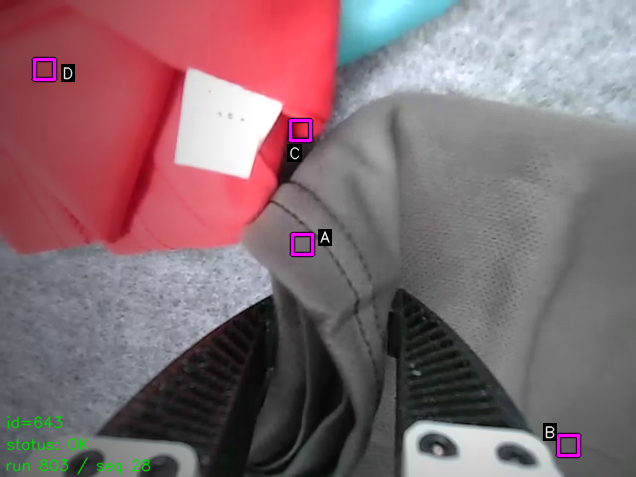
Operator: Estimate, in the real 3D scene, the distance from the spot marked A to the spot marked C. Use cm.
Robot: Around 2.7 cm.
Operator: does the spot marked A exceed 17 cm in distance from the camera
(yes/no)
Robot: No.
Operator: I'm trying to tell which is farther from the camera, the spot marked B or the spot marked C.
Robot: The spot marked B.
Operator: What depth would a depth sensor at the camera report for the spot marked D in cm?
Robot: Around 9.2 cm.
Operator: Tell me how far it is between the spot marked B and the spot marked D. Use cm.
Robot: Around 17.3 cm.
